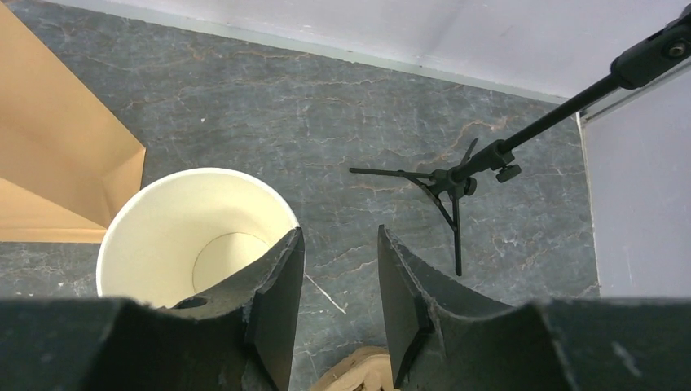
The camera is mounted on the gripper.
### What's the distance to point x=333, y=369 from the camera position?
33.0 cm or so.

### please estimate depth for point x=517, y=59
About 49.6 cm.

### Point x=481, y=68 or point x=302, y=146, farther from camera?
I think point x=481, y=68.

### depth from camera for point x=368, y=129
It's 46.8 cm away.

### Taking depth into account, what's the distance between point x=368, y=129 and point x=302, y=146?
~9.2 cm

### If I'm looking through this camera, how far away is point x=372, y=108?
47.7 cm or so.

